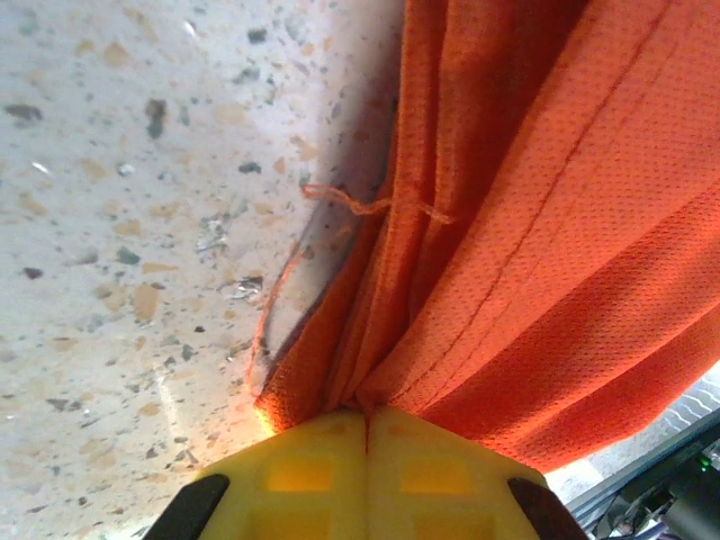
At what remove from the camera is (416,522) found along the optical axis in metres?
0.06

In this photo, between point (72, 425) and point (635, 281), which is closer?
point (72, 425)

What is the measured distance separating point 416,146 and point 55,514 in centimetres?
8.0

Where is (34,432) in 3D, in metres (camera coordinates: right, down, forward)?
(-0.045, 0.023, 0.060)

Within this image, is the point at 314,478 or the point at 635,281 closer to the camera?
the point at 314,478

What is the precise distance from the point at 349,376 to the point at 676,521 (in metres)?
0.41

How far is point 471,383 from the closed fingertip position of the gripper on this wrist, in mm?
25

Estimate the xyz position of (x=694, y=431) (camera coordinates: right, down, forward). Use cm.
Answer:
(27.5, 13.3, 35.6)

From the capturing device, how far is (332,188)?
2.62 inches

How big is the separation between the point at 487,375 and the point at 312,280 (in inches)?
1.91

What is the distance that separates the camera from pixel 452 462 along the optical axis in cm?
6.8

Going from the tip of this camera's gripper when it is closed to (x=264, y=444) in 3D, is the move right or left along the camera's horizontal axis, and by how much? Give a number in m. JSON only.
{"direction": "left", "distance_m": 0.017}

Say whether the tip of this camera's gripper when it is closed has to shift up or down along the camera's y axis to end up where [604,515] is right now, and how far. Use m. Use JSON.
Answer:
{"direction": "down", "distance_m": 0.151}

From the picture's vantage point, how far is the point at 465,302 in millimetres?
73

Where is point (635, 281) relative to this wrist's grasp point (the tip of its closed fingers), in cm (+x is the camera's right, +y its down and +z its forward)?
(5.9, -3.2, 0.2)

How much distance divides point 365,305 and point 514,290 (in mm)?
27

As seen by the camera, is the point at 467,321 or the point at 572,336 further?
the point at 572,336

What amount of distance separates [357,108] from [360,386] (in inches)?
1.87

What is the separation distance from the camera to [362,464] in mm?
66

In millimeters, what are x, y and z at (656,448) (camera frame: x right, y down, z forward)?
(210, 127, 307)

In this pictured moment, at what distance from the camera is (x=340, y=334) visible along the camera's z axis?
3.01 inches

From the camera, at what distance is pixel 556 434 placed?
0.379 feet

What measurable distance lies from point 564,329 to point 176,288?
0.08 meters

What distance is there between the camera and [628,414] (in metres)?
0.12

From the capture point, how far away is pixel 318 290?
0.07m
